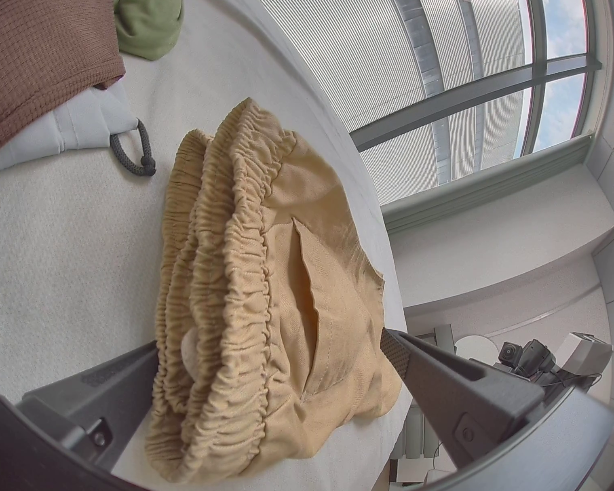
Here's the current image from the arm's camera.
Pixel (402,242) has a depth from the camera of 207 cm.
From the viewpoint of this photo, pixel (372,118) is 125 cm away.
Out of pixel (375,114) and pixel (89,213), closest to the camera is pixel (89,213).
In camera coordinates, pixel (400,116) has a depth of 120 cm.
